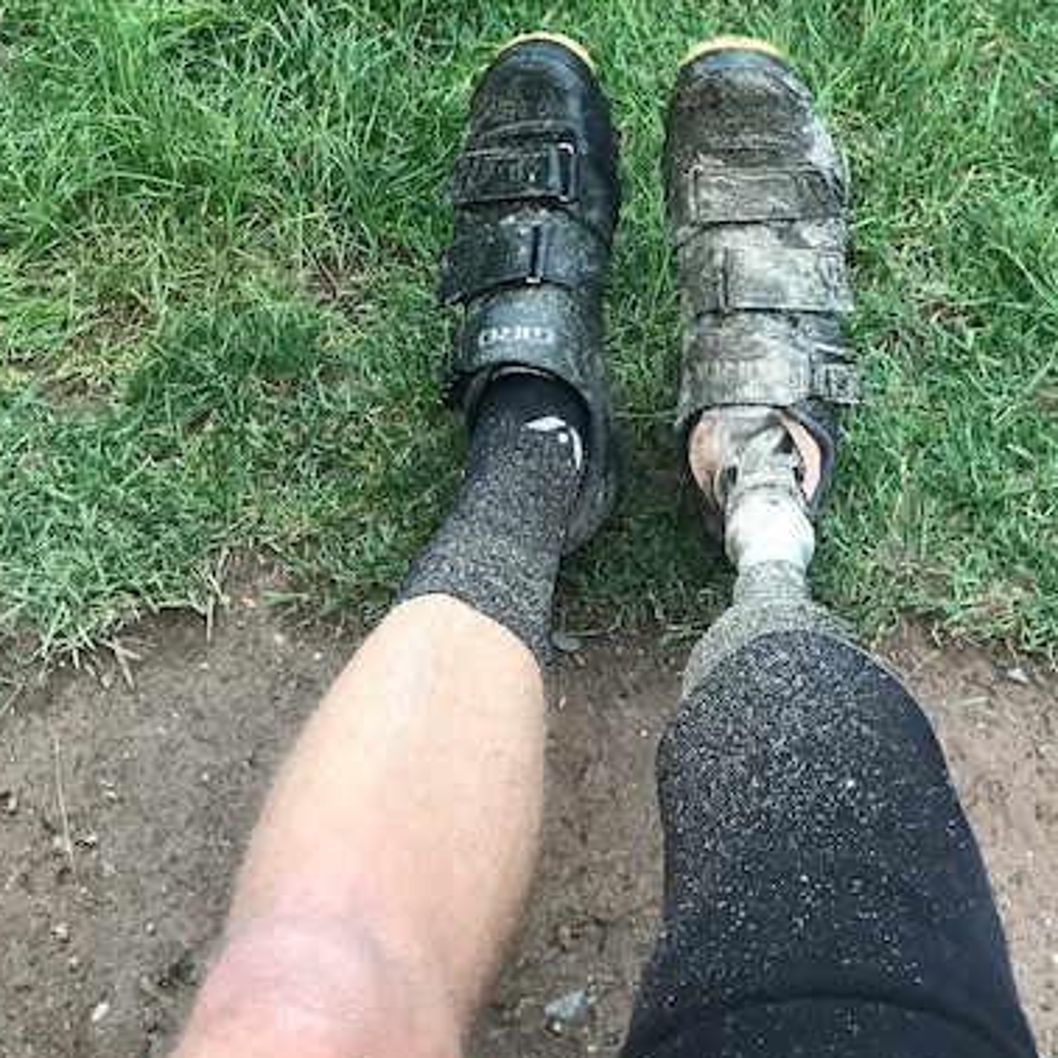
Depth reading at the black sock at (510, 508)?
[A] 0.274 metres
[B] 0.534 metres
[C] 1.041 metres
[C] 1.041 metres
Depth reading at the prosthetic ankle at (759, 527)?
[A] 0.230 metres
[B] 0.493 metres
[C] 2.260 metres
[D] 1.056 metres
[D] 1.056 metres
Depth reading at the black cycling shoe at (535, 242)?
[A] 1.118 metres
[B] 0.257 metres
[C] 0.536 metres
[A] 1.118 metres
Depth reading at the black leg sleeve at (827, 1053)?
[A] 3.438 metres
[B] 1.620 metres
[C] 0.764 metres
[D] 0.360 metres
[C] 0.764 metres
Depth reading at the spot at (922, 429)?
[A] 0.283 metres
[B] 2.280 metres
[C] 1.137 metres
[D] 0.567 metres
[C] 1.137 metres
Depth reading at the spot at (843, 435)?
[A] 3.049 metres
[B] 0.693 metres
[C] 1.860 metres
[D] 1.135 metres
[D] 1.135 metres
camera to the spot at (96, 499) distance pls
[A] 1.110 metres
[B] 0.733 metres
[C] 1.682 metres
[A] 1.110 metres
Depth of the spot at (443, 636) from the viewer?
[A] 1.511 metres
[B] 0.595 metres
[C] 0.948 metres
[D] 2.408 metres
[C] 0.948 metres
